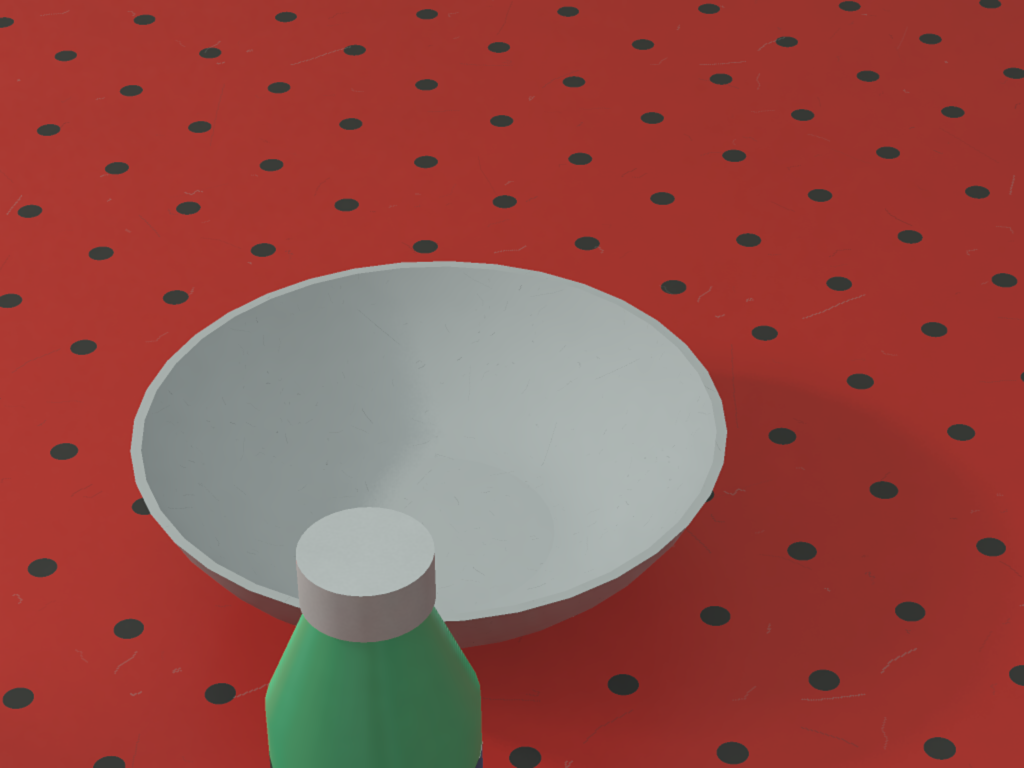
* **nearer item, the point at (1015,57) vs the bowl at (437,431):** the bowl at (437,431)
* **nearer item, the point at (157,188) vs the point at (554,399):** the point at (554,399)
* **nearer item, the point at (364,542) vs the point at (565,343):** the point at (364,542)
